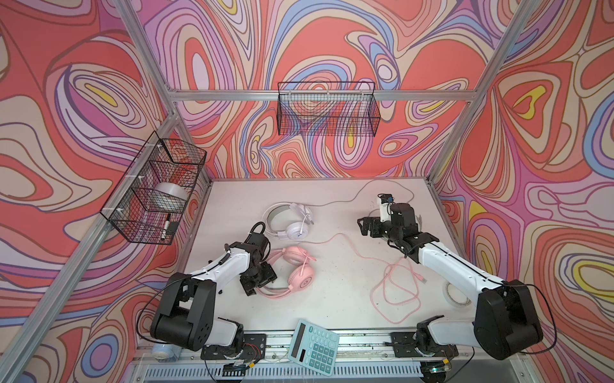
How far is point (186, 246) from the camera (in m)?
1.034
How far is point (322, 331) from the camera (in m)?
0.757
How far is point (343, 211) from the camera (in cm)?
111.5
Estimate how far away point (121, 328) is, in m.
0.683
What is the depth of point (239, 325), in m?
0.659
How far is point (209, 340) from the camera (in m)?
0.526
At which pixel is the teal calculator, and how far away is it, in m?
(312, 345), 0.727 m
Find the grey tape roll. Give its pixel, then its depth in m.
(174, 197), 0.715 m
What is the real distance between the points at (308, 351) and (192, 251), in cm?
59.5
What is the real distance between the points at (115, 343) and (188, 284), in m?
0.428
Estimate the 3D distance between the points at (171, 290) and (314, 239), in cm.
62.9
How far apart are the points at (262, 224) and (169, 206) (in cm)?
29.6
